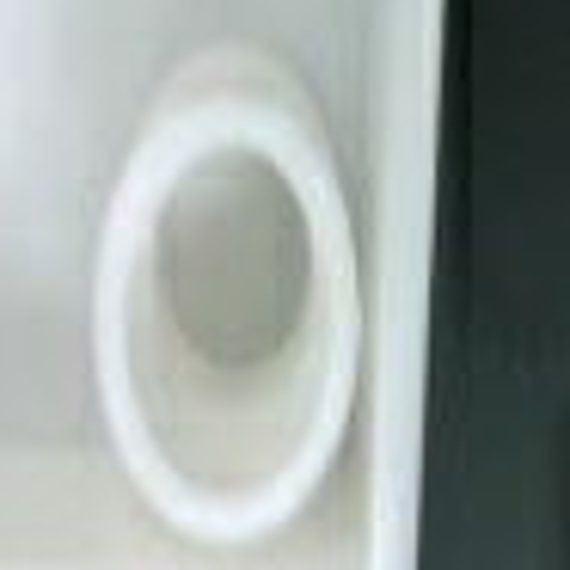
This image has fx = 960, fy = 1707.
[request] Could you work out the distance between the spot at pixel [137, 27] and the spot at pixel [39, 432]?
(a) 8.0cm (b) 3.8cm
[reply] b
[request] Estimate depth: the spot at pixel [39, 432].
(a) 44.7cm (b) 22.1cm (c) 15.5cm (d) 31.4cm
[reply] c
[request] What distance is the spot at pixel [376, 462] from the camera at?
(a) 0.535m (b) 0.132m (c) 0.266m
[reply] b
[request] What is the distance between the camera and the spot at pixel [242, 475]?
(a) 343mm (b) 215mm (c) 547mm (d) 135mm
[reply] d
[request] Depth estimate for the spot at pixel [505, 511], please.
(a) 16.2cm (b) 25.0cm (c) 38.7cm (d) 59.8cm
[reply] a
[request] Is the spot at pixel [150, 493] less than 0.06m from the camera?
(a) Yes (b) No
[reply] b
